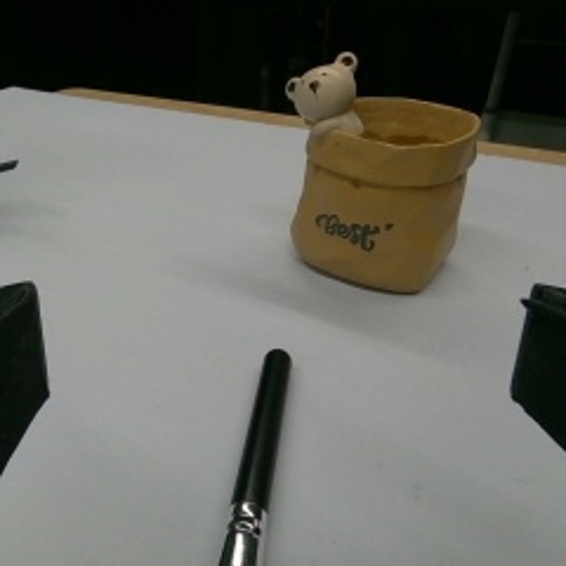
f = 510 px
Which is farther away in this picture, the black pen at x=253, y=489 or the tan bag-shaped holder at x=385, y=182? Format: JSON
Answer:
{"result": "tan bag-shaped holder"}
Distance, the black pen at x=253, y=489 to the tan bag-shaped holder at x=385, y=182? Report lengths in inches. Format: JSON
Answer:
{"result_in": 5.4}
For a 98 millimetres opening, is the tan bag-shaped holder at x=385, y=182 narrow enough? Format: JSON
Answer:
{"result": true}
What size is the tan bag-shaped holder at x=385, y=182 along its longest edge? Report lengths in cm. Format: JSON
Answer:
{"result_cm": 10.1}
